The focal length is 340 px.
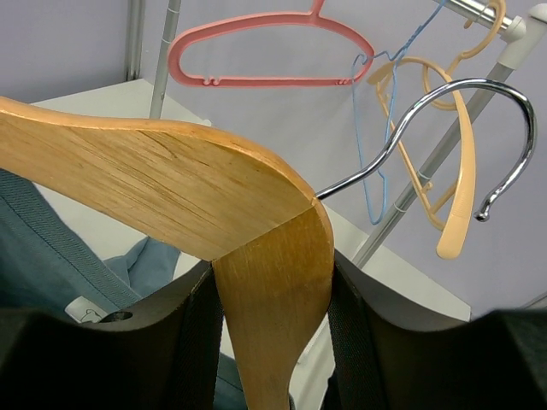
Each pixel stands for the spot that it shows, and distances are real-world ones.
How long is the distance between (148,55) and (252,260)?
1008mm

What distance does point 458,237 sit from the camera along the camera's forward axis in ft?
1.132

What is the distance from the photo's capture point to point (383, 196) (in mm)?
789

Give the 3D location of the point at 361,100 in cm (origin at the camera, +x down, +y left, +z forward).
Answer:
(-23.1, -18.1, 71.0)

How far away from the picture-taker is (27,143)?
97mm

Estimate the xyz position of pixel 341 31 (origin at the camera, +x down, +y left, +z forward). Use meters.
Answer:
(-0.283, -0.103, 0.529)

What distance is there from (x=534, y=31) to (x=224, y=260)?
42.7cm

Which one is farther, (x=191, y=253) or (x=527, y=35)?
(x=527, y=35)

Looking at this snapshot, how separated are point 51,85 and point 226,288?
3.077 feet

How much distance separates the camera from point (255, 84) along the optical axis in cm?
50.1

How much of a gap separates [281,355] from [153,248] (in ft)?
1.558

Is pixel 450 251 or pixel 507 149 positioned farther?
pixel 507 149

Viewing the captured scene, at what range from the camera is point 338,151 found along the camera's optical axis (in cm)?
79.4

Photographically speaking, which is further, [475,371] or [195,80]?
[195,80]

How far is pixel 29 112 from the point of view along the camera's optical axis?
94 millimetres

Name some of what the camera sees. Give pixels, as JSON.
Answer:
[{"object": "shirt collar", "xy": [38, 257]}, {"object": "metal hook", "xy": [467, 84]}]

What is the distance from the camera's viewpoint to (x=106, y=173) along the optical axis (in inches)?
3.90

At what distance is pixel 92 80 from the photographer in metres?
0.900
